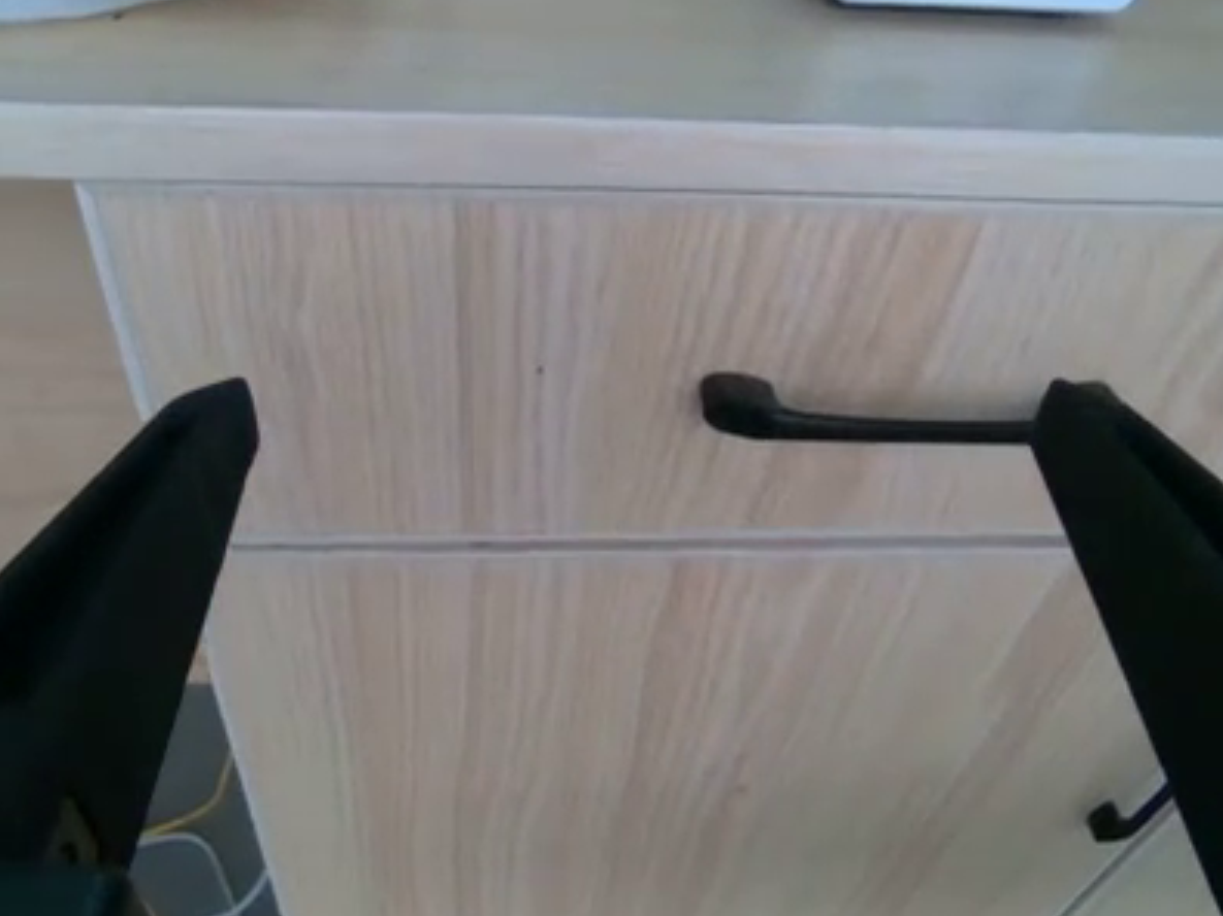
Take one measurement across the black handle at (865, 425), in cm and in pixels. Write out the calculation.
Physical size: about 8.7 cm
Edges: (699, 398), (989, 445)
Apparent size = sqrt((989 - 699)^2 + (445 - 398)^2) = 294 px
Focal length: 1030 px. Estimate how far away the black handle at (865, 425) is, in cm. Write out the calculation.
Depth = focal length * physical size / apparent size = 1030 * 8.7 / 294 = 30.5 cm
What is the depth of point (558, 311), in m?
0.268
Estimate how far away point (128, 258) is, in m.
0.249
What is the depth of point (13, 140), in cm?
22.5
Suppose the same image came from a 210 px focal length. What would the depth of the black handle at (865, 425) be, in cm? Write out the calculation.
Depth = focal length * physical size / apparent size = 210 * 8.7 / 294 = 6.2 cm
